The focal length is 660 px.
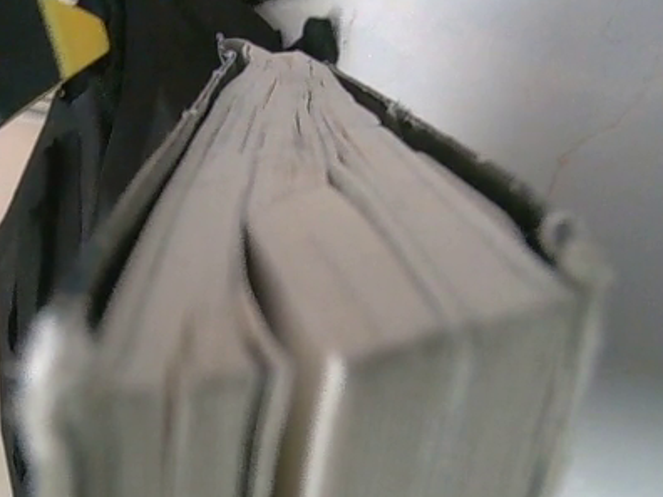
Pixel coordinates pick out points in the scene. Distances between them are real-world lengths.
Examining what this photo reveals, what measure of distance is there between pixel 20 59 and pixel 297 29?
0.601 feet

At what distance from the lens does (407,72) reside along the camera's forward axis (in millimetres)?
319

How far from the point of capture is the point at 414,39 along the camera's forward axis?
0.32m

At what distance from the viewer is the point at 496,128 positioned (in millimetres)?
271

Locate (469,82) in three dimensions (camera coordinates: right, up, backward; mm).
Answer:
(57, 68, -286)

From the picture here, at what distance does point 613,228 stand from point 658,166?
23 millimetres

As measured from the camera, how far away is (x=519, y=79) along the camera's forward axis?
0.869ft

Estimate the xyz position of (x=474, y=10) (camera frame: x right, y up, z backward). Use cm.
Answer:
(5.9, 9.9, -28.9)

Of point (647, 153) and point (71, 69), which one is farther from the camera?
point (71, 69)

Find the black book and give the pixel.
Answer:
(330, 357)

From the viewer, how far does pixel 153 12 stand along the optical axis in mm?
348

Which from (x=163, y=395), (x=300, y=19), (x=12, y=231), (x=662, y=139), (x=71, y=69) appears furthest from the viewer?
(x=12, y=231)

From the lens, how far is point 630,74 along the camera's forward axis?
228 mm

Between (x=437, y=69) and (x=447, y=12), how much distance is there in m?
0.03

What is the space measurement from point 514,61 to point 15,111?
203 millimetres

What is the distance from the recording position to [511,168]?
263 millimetres

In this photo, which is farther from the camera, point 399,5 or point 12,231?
point 12,231

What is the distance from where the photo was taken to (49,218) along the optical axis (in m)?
0.46
